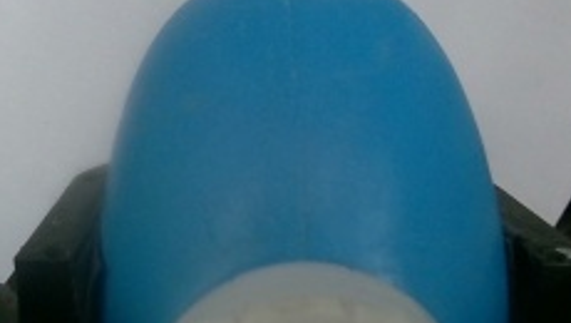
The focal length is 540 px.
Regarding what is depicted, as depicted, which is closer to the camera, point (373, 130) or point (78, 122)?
point (373, 130)

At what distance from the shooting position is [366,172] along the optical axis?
0.244ft

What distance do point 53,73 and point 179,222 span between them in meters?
0.350

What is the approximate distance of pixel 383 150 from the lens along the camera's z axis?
7.6 cm

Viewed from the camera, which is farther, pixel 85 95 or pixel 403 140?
pixel 85 95

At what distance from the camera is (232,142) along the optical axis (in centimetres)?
7.5

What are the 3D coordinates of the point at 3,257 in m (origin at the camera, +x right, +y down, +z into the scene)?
(-0.218, 0.074, 0.394)

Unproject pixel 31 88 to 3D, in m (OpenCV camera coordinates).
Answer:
(-0.188, -0.054, 0.378)

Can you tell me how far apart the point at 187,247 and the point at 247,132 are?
0.018 metres

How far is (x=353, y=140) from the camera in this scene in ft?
0.249

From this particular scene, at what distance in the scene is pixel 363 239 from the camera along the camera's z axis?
0.234ft

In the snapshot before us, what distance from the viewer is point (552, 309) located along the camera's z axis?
0.079 metres

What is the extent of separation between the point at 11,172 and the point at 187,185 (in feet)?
1.205

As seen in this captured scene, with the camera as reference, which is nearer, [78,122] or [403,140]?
[403,140]

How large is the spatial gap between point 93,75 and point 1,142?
0.088m

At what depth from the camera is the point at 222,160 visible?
2.92 inches

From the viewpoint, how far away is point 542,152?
0.402 m

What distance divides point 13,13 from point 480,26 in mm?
330

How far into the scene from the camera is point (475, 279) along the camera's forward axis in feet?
0.258

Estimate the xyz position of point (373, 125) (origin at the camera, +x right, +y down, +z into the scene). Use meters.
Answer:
(0.012, -0.005, 0.078)

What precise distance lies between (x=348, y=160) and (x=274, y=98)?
1.4 cm
